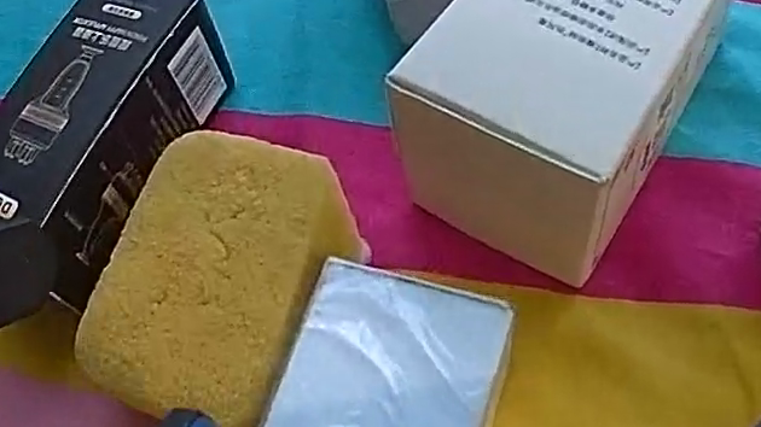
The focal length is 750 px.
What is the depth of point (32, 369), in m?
0.170
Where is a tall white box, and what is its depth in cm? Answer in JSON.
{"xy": [536, 106], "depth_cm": 14.3}
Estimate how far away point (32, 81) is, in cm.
16.7
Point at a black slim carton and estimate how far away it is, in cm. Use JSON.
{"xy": [134, 69], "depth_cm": 16.7}
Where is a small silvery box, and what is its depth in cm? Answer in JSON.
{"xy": [389, 385], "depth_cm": 13.5}
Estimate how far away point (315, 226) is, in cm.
15.5
